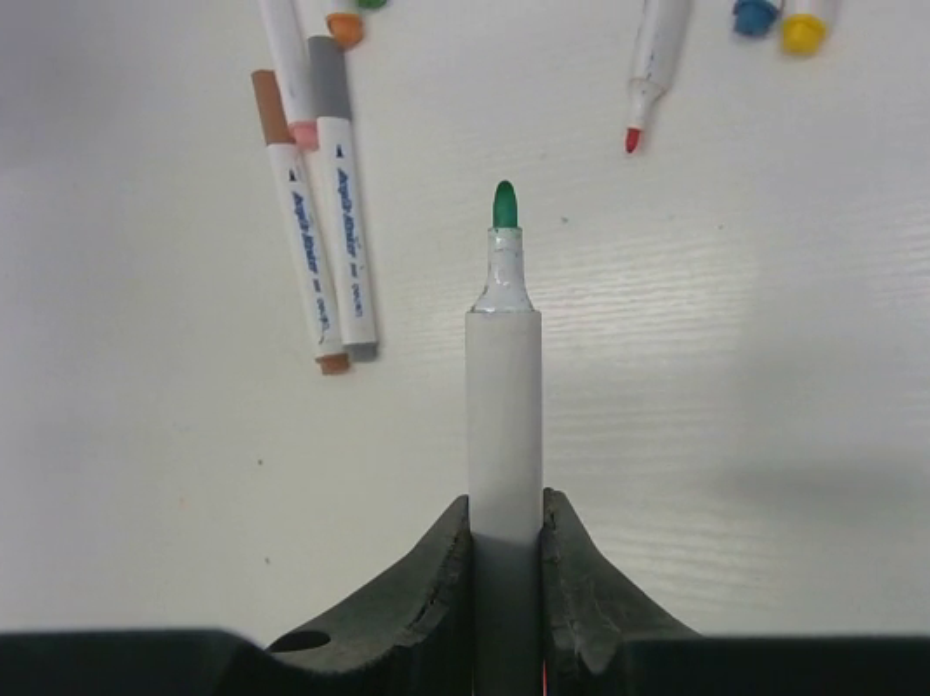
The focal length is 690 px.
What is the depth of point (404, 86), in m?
0.25
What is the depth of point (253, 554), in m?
0.31
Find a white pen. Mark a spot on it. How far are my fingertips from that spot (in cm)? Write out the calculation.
Where the fingertips would meet: pixel (512, 511), depth ≈ 14.9 cm
White pen: pixel (330, 68), depth ≈ 25.8 cm
Ahead = object depth − fingertip depth = 25.8 − 14.9 = 10.9 cm
Right of the fingertips ≈ -7.3 cm
Down from the fingertips ≈ -15.3 cm
Total distance = √(ahead² + right² + down²) = √(10.9² + (-7.3)² + (-15.3)²) = 20.2 cm
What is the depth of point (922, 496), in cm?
19.3
